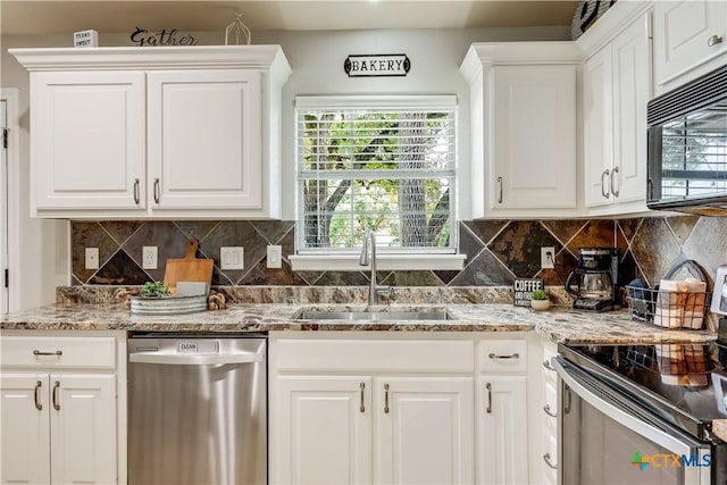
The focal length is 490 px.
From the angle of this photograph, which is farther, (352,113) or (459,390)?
(352,113)

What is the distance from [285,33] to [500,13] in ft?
3.69

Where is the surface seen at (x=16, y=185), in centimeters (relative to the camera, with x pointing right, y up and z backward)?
(-189, 31, -266)

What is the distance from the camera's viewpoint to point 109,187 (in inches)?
91.0

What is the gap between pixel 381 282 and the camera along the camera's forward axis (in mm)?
2598

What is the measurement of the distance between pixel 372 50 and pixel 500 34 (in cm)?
69

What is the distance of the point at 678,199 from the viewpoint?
4.86 ft

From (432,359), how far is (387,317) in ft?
1.67

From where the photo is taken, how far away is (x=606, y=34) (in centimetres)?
205

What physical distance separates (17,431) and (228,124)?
1.59 m

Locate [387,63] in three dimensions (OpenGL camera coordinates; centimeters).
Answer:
(13, 96, -261)

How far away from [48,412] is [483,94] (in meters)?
2.37

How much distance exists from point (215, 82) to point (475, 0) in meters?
1.29

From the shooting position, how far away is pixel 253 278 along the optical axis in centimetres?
261

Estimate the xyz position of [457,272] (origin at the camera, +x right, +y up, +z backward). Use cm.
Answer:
(50, -16, -259)

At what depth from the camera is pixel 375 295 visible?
98.1 inches

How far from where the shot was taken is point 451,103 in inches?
102

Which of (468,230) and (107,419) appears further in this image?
(468,230)

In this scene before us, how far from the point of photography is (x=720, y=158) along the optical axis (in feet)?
4.33

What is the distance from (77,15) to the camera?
246 centimetres

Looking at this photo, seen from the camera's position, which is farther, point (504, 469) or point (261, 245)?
point (261, 245)
